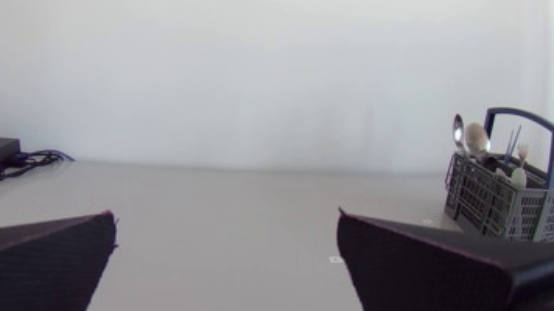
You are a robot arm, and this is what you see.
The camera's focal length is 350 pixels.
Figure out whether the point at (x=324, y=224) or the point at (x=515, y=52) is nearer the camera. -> The point at (x=324, y=224).
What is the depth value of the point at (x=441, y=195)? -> 72.8 centimeters.
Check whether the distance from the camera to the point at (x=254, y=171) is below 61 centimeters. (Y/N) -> N.
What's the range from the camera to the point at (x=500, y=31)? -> 81.2 centimeters.
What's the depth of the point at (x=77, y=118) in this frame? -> 73.8 centimeters.
